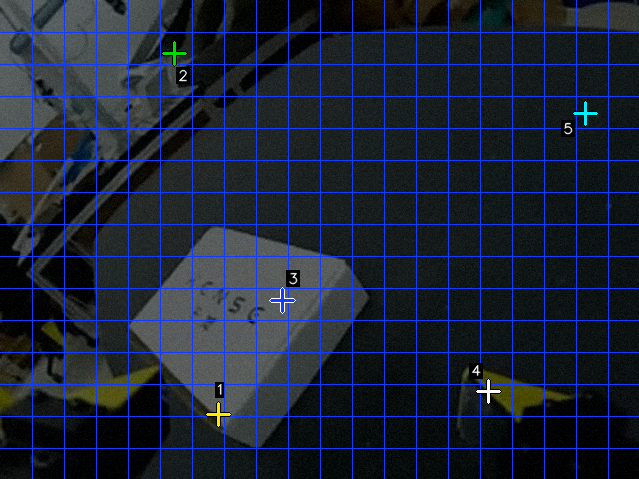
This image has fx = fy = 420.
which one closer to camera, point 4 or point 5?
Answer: point 4
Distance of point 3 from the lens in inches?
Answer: 12.2 in
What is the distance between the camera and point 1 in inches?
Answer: 10.4 in
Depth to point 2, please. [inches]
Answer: 84.5 in
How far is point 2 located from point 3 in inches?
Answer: 90.4 in
